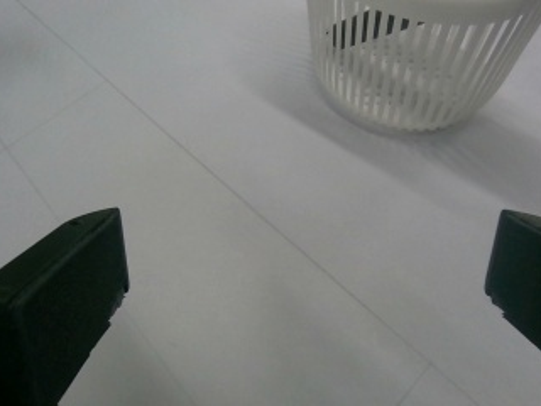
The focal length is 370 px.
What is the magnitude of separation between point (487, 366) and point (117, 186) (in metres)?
0.232

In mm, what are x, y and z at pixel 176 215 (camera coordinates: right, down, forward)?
(-58, 8, 227)

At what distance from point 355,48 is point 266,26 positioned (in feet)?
0.458

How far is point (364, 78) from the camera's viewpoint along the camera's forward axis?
0.213 meters

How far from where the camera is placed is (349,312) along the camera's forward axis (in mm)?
185

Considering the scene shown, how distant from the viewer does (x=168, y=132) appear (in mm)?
265

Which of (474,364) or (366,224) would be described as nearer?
(474,364)

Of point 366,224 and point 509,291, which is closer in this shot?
point 509,291

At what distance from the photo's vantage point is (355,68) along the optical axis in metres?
0.212

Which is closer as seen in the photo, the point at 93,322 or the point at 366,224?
the point at 93,322

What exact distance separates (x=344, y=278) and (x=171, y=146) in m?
0.149

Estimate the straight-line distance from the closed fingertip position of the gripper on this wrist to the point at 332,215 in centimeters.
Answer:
10.5

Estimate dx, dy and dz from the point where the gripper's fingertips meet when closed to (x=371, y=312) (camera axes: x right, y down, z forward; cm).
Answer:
(4.1, 4.6, 7.2)

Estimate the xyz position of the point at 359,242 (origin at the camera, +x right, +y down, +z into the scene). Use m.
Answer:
(0.049, 0.022, 0.203)

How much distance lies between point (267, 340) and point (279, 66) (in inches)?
7.95

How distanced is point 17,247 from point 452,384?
0.256 meters

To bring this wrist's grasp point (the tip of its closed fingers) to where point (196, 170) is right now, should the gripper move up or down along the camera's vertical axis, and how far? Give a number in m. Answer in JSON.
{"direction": "up", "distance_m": 0.030}

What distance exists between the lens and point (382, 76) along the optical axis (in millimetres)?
206

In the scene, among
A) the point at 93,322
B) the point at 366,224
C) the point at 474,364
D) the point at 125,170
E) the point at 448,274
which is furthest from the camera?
the point at 125,170

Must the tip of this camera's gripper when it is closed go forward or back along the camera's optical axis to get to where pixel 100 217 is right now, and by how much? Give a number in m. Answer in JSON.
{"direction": "back", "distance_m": 0.028}

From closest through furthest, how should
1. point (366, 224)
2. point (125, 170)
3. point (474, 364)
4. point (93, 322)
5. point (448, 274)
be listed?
1. point (93, 322)
2. point (474, 364)
3. point (448, 274)
4. point (366, 224)
5. point (125, 170)

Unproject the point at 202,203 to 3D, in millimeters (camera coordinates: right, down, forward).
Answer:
(-43, 1, 230)

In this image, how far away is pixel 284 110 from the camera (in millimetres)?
261

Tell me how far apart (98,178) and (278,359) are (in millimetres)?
169

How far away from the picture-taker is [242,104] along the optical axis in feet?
0.885

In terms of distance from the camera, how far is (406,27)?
0.598 feet

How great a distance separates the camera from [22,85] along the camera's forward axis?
31.4 cm
